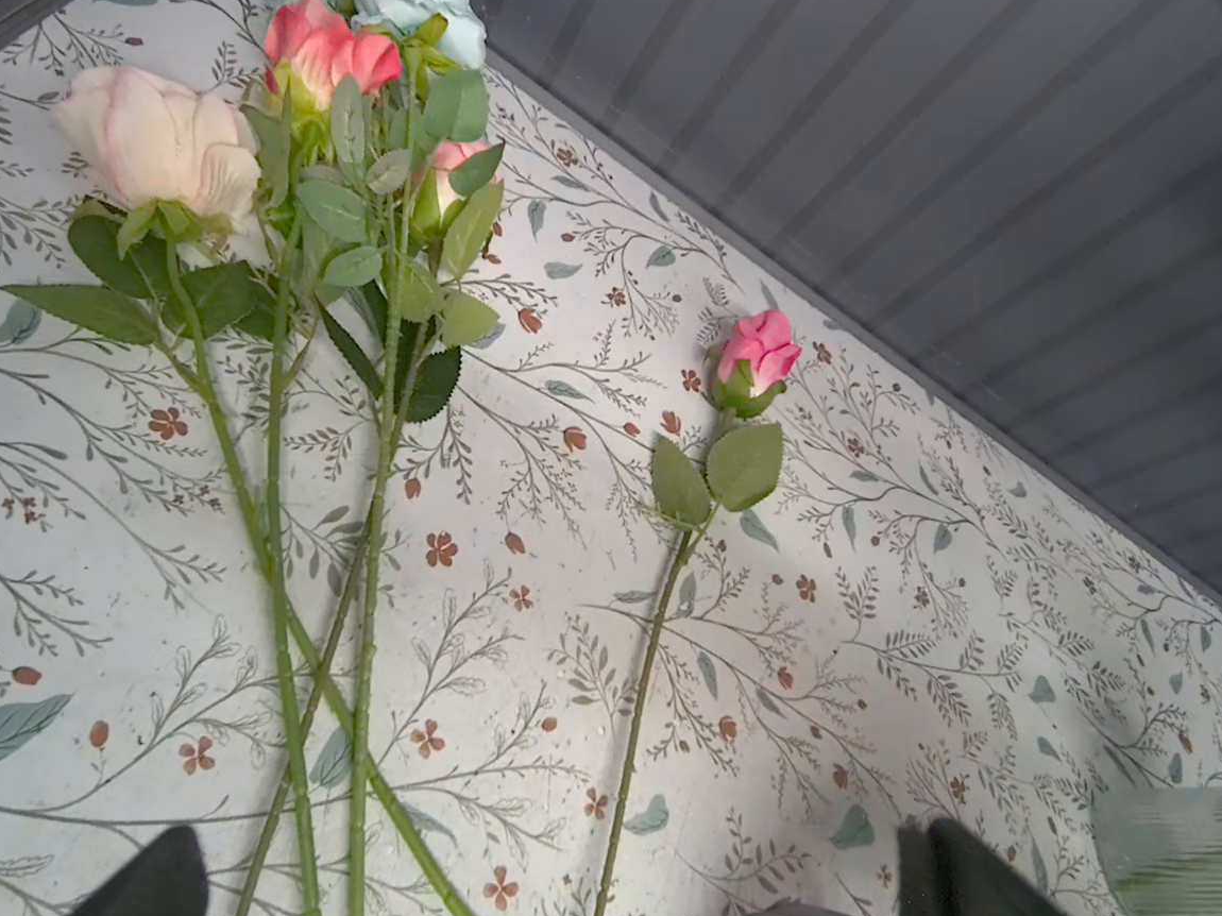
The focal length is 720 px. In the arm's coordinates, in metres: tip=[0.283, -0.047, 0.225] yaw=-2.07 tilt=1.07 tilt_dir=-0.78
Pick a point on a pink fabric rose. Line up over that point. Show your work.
Pink fabric rose: pixel (319, 52)
Spot straight below the gripper: (284, 898)
Offset right in the image: about -0.056 m (measured parallel to the ground, though from here the point appears right of the landing spot)
Offset up in the image: about 0.343 m
Image right, in the arm's axes = (cos(yaw), sin(yaw)) = (cos(-2.07), sin(-2.07)) = (-0.479, -0.878)
Image up, in the arm's axes = (-sin(yaw), cos(yaw)) = (0.878, -0.479)
Move = offset right * image right + offset up * image up = -0.056 * (-0.479, -0.878) + 0.343 * (0.878, -0.479) = (0.328, -0.115) m
Goal = tip + move = (0.283, -0.047) + (0.328, -0.115) = (0.611, -0.162) m
Distance to move = sqrt(0.328^2 + (-0.115)^2) = 0.348 m
Lined up before the move (within 0.02 m)? 0.348 >= 0.02, so no
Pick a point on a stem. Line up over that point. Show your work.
Stem: pixel (688, 540)
Spot straight below the gripper: (284, 898)
Offset right in the image: about 0.185 m
Offset up in the image: about 0.161 m
Image right, in the arm's axes = (cos(yaw), sin(yaw)) = (cos(-2.07), sin(-2.07)) = (-0.479, -0.878)
Image up, in the arm's axes = (-sin(yaw), cos(yaw)) = (0.878, -0.479)
Move = offset right * image right + offset up * image up = 0.185 * (-0.479, -0.878) + 0.161 * (0.878, -0.479) = (0.053, -0.240) m
Goal = tip + move = (0.283, -0.047) + (0.053, -0.240) = (0.336, -0.287) m
Distance to move = sqrt(0.053^2 + (-0.240)^2) = 0.246 m
Lined up before the move (within 0.02 m)? 0.246 >= 0.02, so no
